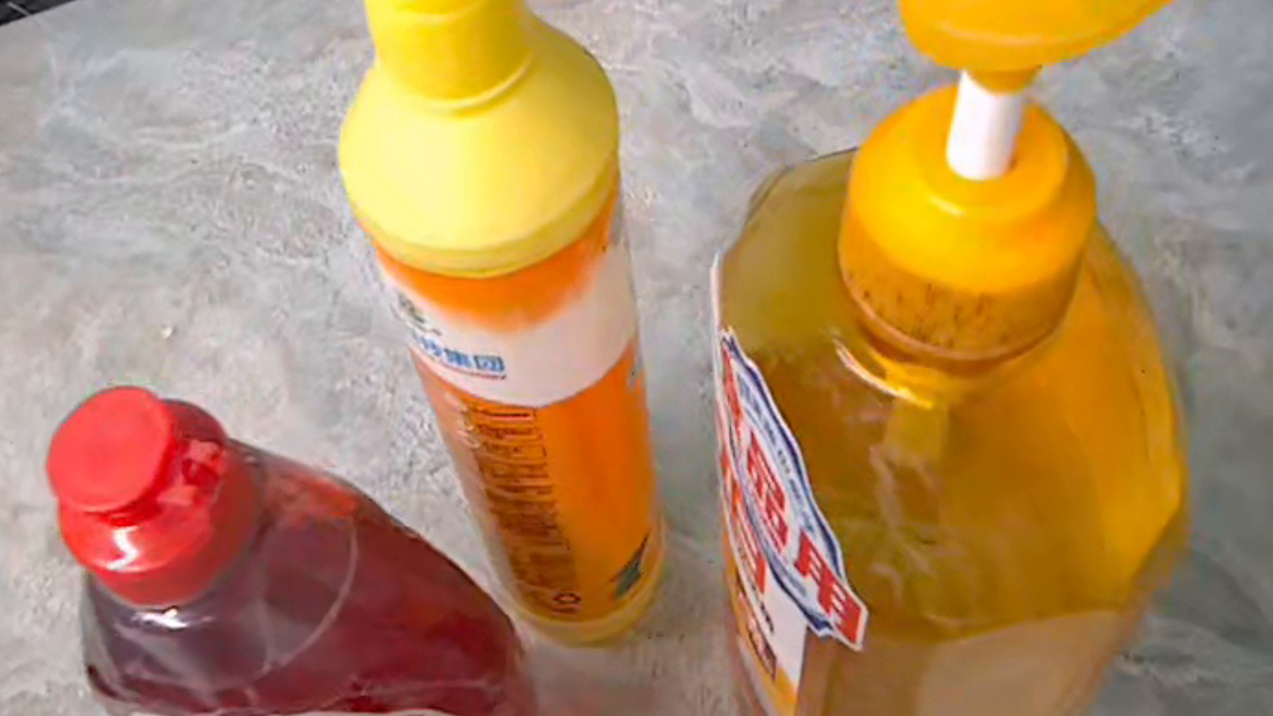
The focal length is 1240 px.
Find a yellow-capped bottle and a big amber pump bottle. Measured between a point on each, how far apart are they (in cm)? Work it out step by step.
Yellow-capped bottle: pixel (476, 150), depth ≈ 21.6 cm
Big amber pump bottle: pixel (942, 372), depth ≈ 18.5 cm
Gap across the image ≈ 7.8 cm
Depth gap = 21.6 - 18.5 = 3.1 cm
Distance = √(gap across the image² + depth gap²) = √(7.8² + 3.1²) = 8.4 cm
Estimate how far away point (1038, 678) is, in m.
0.206
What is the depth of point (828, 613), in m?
0.197
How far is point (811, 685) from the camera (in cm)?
23.0
